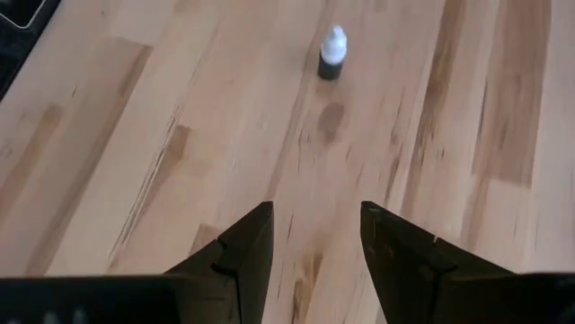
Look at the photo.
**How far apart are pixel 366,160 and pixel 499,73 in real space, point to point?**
Best guess: 13.4 cm.

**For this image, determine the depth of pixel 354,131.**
It's 22.2 cm away.

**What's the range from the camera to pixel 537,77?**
The depth is 23.2 cm.

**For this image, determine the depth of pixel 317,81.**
23.3 cm or so.

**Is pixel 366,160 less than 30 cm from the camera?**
Yes.

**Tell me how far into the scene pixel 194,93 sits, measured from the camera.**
Maybe 23.0 cm.

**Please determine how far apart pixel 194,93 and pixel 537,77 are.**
Roughly 27.5 cm.

